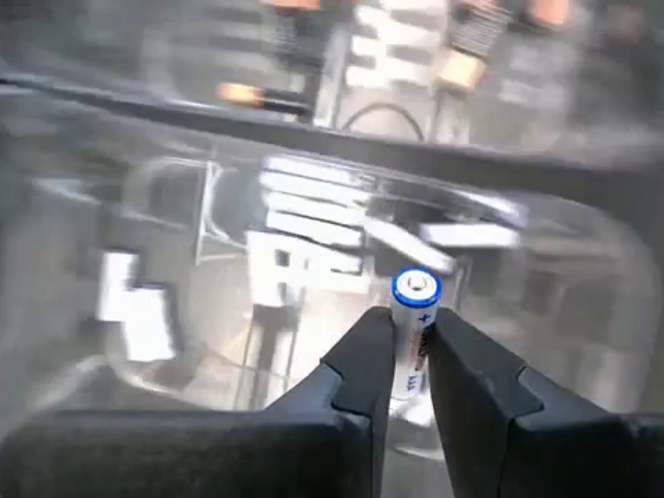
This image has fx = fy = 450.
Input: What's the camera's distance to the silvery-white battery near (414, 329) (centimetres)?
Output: It's about 9.6cm away.
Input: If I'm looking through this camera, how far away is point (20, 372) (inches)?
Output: 11.7in.
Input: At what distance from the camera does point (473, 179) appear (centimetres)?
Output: Close to 23.2cm.
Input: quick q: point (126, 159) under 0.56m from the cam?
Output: yep
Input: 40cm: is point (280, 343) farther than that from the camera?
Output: nope
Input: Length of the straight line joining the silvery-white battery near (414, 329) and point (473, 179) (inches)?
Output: The distance is about 6.2in.
